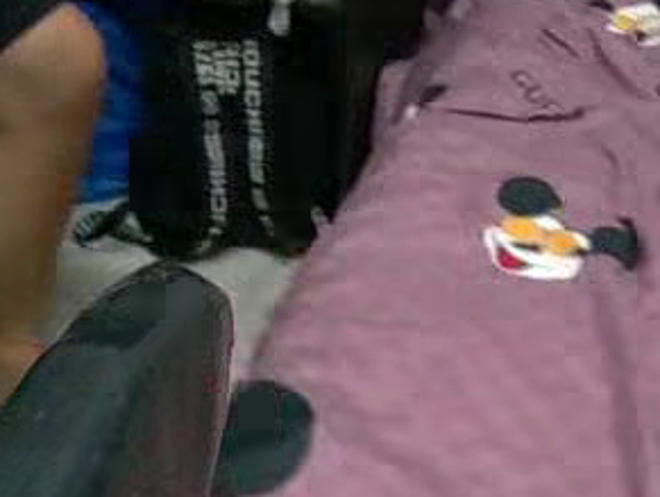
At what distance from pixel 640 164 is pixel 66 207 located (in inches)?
22.70

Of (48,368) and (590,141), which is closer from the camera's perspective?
(48,368)

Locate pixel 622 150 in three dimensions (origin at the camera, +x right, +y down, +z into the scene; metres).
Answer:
(0.267, -0.089, 0.825)

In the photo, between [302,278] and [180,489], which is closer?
[180,489]

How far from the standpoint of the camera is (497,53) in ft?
3.164

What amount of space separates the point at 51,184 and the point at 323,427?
1.687 feet

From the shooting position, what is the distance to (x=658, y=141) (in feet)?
2.725

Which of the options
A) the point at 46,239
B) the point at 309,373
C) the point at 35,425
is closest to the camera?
the point at 35,425

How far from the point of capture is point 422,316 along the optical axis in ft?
2.098

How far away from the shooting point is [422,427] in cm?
54.9

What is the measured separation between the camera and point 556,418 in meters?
0.561

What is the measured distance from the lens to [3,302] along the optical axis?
1.007m

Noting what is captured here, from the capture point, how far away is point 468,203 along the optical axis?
0.762 meters

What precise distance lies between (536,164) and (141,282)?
2.472 ft

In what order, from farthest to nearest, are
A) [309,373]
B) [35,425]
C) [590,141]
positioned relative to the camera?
[590,141]
[309,373]
[35,425]

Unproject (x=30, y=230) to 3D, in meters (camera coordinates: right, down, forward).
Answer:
(-0.299, -0.018, 0.966)

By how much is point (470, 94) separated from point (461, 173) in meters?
0.146

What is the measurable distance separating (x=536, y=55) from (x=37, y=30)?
48.7 centimetres

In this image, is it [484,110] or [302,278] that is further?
[484,110]

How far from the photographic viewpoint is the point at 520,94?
0.908 metres

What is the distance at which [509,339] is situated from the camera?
0.621m

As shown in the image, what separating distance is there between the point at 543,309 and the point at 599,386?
0.268ft

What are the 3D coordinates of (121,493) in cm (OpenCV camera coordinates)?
(-1.5, 1.8, 6.8)
